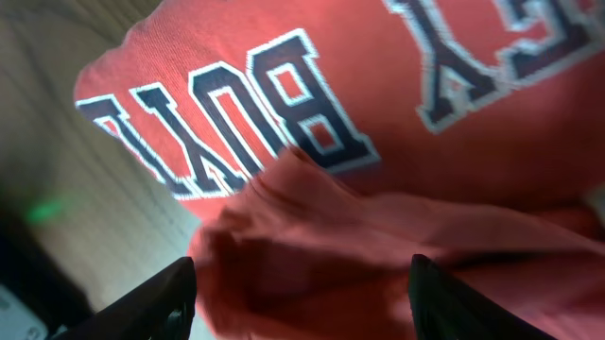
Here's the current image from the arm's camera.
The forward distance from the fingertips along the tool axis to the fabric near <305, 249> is 1.1 inches.
